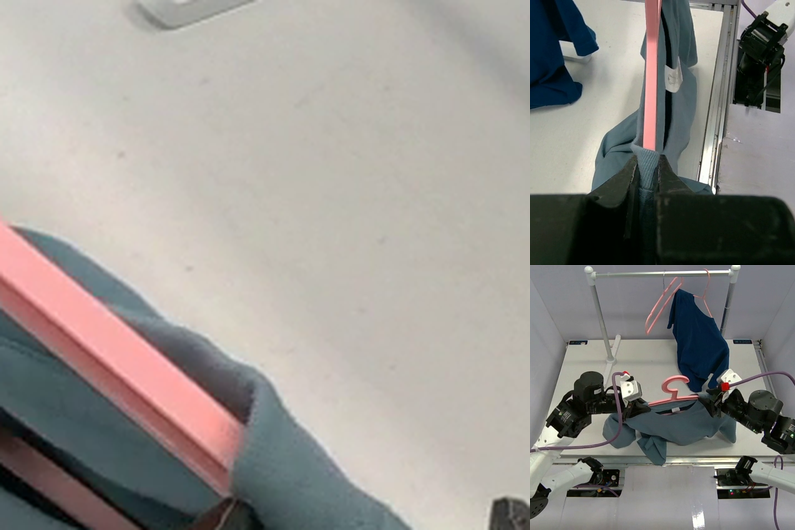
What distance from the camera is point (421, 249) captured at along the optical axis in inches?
23.82

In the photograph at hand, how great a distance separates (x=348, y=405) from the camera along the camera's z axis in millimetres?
542

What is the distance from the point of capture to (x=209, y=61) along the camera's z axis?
69.4 centimetres

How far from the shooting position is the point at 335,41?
708mm

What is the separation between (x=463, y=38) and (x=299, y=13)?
116 millimetres

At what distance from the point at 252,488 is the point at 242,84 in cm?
56.6

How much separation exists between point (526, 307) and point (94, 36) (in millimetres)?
341

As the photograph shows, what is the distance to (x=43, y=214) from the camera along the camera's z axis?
61.6 cm

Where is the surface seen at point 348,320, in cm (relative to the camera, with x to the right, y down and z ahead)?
(4.9, 3.2, 57.5)

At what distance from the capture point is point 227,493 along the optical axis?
0.463 feet

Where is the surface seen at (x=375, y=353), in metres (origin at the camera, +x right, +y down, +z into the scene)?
(0.064, 0.050, 0.562)

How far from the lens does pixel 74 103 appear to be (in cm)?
66.7

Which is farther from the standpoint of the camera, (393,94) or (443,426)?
(393,94)

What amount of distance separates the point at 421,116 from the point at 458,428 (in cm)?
23.2

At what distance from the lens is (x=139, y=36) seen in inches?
27.72

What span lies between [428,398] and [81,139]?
273mm

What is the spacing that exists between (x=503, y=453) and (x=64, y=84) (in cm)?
36.8

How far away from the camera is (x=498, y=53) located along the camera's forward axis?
0.71 m

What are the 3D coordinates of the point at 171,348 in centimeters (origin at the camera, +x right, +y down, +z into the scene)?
(-1.4, 1.3, 15.3)
